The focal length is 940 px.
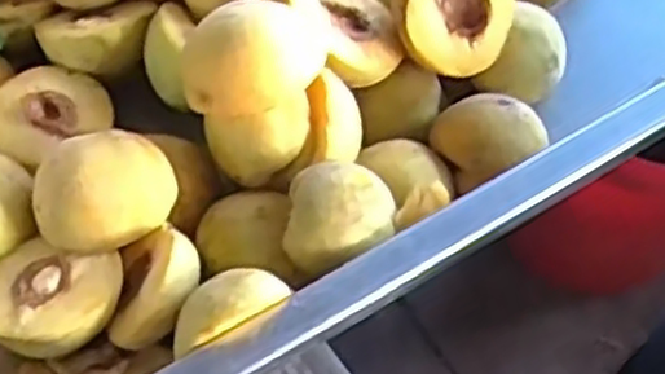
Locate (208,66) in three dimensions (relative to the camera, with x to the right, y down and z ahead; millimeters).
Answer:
(-59, -57, 459)

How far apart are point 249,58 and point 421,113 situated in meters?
0.126

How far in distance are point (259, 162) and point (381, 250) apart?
0.081 meters

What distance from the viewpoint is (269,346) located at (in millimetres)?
406

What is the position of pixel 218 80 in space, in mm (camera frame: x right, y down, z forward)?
(-55, -50, 458)

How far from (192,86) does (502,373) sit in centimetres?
53.3

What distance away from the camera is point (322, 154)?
0.475m

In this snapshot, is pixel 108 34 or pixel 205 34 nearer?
pixel 205 34

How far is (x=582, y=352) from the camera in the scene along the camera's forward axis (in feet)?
3.048

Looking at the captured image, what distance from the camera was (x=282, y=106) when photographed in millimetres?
466

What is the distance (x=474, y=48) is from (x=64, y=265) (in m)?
0.244

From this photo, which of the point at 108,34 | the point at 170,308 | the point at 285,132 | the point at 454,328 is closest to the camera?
the point at 170,308

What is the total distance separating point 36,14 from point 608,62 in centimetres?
35.9

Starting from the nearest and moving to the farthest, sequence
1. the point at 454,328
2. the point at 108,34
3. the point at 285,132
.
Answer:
the point at 285,132
the point at 108,34
the point at 454,328

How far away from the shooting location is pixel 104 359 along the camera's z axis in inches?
17.57

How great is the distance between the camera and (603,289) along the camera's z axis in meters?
0.935

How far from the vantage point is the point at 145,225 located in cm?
45.0

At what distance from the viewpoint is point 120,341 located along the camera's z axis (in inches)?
17.06

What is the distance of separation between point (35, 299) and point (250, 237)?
10.4 cm

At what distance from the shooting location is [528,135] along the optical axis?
0.513 metres

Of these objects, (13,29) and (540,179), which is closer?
(540,179)

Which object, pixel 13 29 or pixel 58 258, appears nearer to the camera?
pixel 58 258

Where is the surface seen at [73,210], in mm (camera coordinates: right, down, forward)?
(-121, 11, 443)
